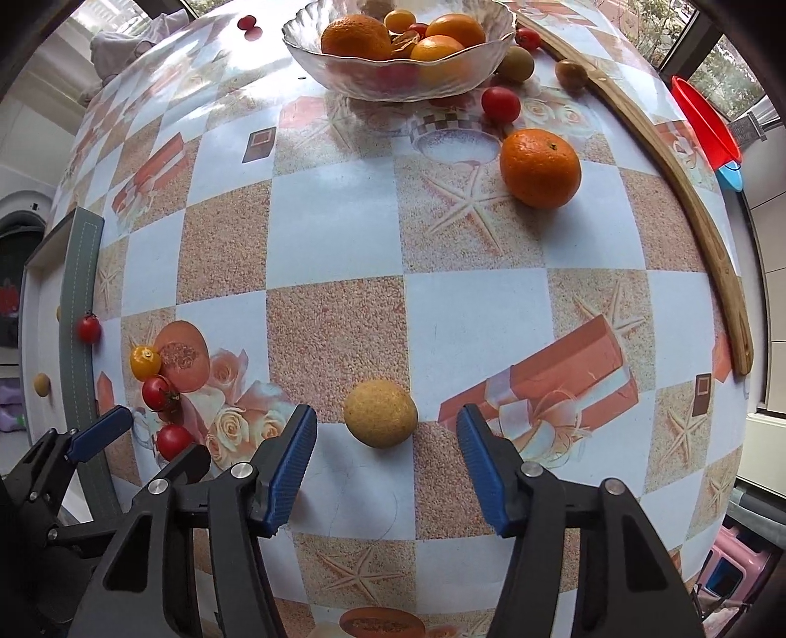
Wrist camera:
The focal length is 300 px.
Input: Suppose a tracker confused the two and placed the tan round fruit located at [379, 413] at the loose orange located at [539, 168]'s location. In the image, is its error toward the right or left?
A: left B: right
Output: B
Input: With y growing downward, would a filter keeping objects whose y is greater than the y of the loose orange located at [539, 168] keep the tan round fruit located at [379, 413]?
A: yes B: no
Output: A
Input: Which of the tan round fruit located at [379, 413] or the loose orange located at [539, 168] would come nearer the other if slid rightward in the camera's view?
A: the loose orange B: the tan round fruit
Output: B
